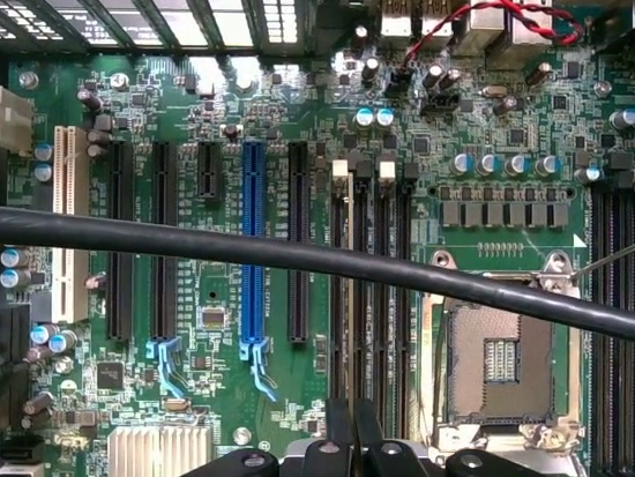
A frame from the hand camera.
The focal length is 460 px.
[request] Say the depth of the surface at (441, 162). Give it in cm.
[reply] Its depth is about 21.6cm.
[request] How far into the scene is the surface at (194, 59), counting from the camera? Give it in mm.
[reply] Roughly 214mm.
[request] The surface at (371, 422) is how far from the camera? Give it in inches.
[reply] Depth: 5.0in.
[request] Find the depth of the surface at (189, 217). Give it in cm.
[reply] 21.2cm from the camera.
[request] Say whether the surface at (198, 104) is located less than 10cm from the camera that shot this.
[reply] No.
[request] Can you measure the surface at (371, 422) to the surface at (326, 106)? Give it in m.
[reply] They're about 0.145m apart.
